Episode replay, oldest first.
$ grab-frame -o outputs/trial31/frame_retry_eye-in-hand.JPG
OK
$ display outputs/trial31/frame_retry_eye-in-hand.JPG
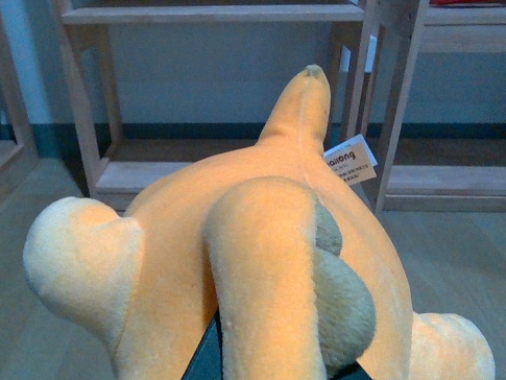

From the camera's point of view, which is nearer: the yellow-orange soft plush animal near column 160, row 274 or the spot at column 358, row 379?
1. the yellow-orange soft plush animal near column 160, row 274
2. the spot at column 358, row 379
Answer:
2.
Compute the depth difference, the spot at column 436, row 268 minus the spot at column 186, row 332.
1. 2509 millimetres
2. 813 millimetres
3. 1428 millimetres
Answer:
2.
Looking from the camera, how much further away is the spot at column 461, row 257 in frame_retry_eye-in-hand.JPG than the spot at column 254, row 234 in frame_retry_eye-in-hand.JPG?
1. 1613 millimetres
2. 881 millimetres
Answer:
2.
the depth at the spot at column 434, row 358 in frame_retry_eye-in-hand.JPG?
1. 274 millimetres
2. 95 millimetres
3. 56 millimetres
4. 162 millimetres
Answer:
4.
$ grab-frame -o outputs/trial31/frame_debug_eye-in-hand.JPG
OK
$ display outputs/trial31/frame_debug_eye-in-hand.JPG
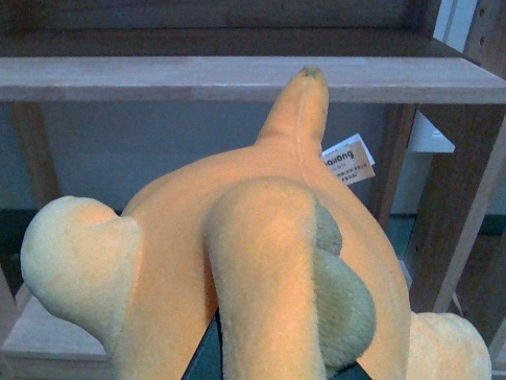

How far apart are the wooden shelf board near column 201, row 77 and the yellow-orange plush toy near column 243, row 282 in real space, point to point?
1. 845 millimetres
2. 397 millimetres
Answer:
2.
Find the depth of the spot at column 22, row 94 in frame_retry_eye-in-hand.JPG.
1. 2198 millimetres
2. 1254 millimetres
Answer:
2.
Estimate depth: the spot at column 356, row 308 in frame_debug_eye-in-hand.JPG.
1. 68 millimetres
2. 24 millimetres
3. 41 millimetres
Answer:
1.
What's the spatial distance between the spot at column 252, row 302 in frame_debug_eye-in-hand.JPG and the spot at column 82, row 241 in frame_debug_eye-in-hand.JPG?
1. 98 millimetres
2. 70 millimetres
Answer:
1.
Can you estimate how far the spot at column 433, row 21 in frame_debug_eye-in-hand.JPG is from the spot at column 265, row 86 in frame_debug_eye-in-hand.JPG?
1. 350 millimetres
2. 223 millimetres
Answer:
1.
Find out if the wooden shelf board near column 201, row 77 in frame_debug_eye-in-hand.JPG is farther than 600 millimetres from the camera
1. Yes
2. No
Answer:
2.
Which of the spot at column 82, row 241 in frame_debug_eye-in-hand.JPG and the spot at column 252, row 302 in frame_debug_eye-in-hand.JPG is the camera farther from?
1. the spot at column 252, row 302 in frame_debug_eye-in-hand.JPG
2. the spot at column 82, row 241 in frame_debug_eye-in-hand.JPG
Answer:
2.
